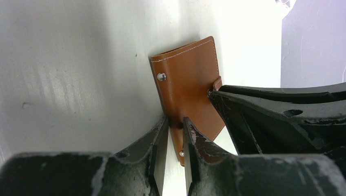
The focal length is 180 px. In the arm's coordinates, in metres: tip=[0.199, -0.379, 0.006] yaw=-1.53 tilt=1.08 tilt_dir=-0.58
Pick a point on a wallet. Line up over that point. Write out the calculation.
Wallet: at (187, 94)
Going straight down, the gripper lands at: (173, 120)
Gap right in the picture ≈ 0.013 m
Gap up in the picture ≈ 0.022 m
Picture right, in the arm's axes = (cos(yaw), sin(yaw)) = (cos(-1.53), sin(-1.53)) = (0.041, -0.999)
Picture up, in the arm's axes = (-sin(yaw), cos(yaw)) = (0.999, 0.041)
Move = gap right * picture right + gap up * picture up = 0.013 * (0.041, -0.999) + 0.022 * (0.999, 0.041) = (0.023, -0.012) m
New position = tip + move = (0.199, -0.379) + (0.023, -0.012) = (0.222, -0.391) m
Distance to move = sqrt(0.023^2 + (-0.012)^2) = 0.026 m
Lined up before moving (within 0.02 m)? 0.026 >= 0.02, so no
